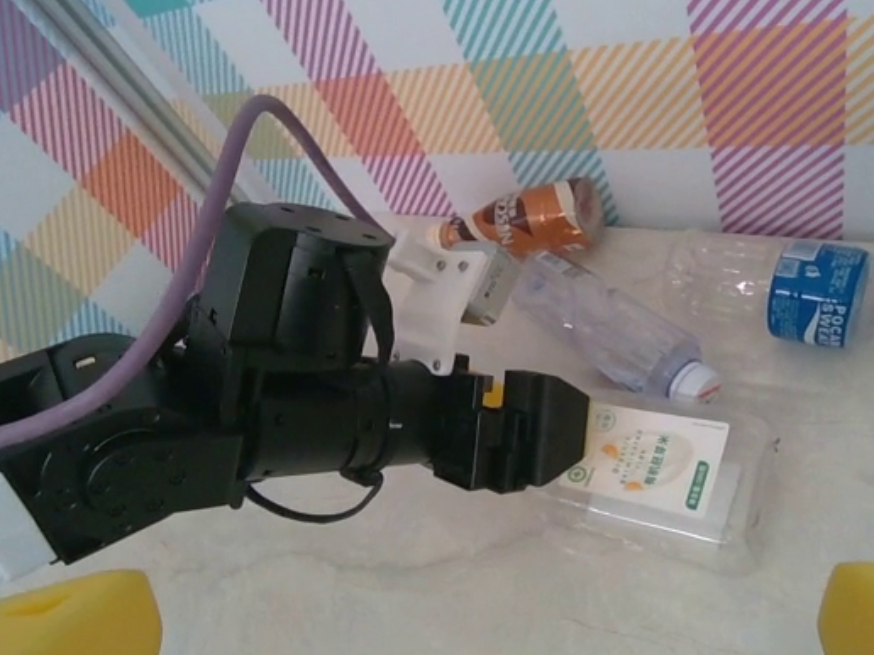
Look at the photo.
so is the white label at pixel 656,461 left of the tool tip or what
(yes/no)
Answer: no
Please say distance from gripper finger tip until the white cap at pixel 695,383.
Answer: around 13.6 in
Along the gripper's pointing direction, how far is the fingertip plane from the white label at pixel 656,461?
Answer: around 9.7 in
